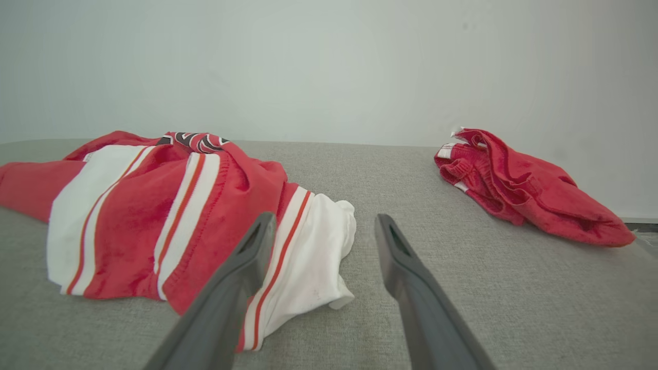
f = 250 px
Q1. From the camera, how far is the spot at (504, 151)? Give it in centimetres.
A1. Looks like 26.7 centimetres.

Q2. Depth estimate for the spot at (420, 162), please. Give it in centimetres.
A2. Somewhere near 37.1 centimetres.

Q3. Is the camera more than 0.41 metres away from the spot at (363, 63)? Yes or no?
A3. yes

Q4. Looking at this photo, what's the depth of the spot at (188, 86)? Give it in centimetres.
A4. Estimated at 58.9 centimetres.

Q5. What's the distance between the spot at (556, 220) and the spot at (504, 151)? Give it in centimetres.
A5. It's about 8.4 centimetres.

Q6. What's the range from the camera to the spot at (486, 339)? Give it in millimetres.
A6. Approximately 163 millimetres.

